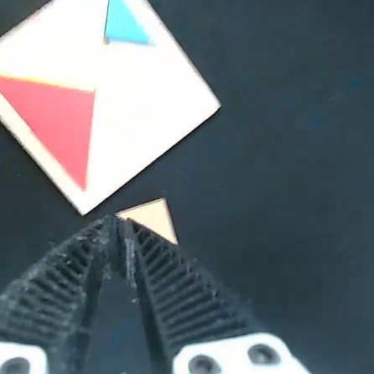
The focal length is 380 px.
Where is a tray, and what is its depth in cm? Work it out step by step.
Position in the image: (147, 92)
Edges: (34, 13), (152, 162)
Size in pixels = sqrt((152 - 34)^2 + (162 - 13)^2) = 190 px
Real size ≈ 12.2 cm
Distance from the camera = focal length * real size / size in pixels = 380 * 12.2 / 190 = 24.4 cm
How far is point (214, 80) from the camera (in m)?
0.272
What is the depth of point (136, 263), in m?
0.110
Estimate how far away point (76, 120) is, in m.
0.253
